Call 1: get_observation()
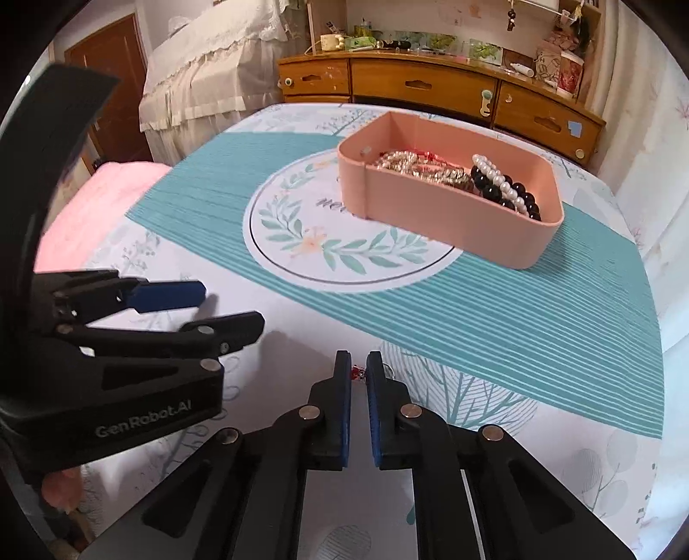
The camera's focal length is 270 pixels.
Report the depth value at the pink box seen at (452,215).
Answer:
159 millimetres
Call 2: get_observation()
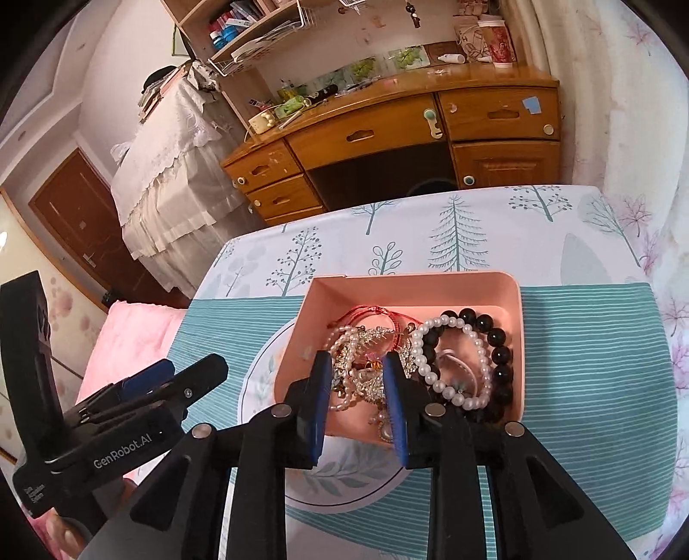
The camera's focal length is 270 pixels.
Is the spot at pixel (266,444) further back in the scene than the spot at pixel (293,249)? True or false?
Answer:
false
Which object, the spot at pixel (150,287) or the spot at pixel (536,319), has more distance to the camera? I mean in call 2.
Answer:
the spot at pixel (150,287)
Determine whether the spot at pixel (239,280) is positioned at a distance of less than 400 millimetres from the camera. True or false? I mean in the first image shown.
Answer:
true
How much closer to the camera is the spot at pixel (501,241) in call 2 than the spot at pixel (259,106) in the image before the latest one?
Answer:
659 millimetres
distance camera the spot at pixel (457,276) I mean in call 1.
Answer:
166 millimetres
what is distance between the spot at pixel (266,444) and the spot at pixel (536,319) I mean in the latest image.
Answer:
216 millimetres
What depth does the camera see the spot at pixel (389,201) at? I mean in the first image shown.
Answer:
177 millimetres
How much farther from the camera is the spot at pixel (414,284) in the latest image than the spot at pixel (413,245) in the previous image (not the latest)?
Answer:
29 millimetres
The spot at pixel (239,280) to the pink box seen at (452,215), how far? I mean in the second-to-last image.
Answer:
153 millimetres
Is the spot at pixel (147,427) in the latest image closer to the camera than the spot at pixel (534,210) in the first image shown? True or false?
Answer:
true
